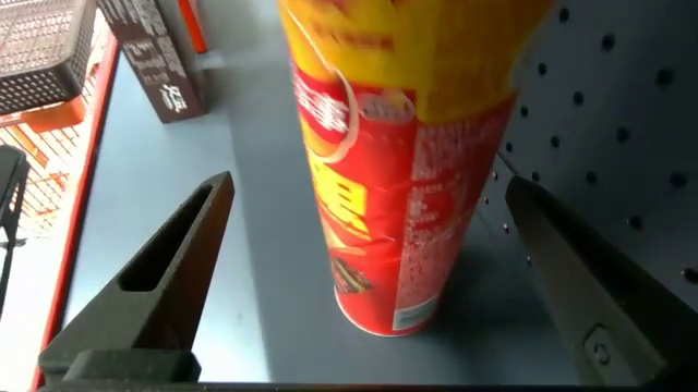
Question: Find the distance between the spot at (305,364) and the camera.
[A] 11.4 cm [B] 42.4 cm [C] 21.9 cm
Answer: C

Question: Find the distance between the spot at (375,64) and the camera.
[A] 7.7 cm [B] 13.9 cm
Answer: A

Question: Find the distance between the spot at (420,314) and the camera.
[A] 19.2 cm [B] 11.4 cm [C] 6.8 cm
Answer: A

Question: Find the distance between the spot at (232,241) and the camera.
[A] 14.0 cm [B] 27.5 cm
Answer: B

